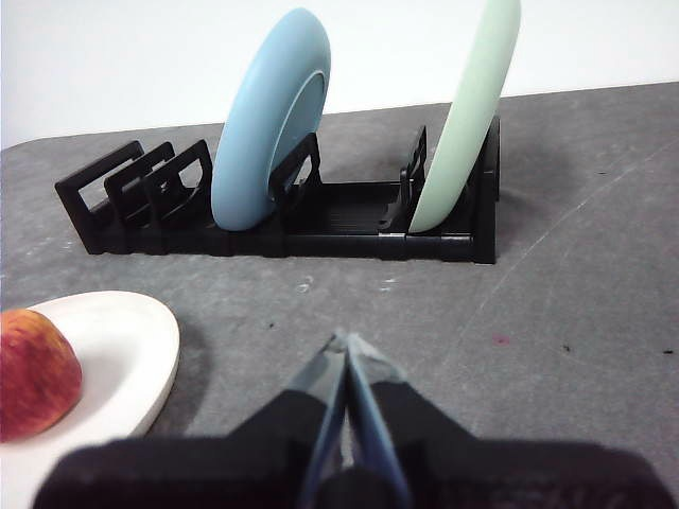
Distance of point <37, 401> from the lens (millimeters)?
270 mm
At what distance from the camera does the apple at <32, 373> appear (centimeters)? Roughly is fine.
27 cm
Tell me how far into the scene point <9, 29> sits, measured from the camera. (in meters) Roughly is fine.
0.82 m
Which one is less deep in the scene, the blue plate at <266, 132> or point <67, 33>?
the blue plate at <266, 132>
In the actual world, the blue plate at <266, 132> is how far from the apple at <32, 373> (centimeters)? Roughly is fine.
21 cm
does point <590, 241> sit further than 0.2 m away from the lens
yes
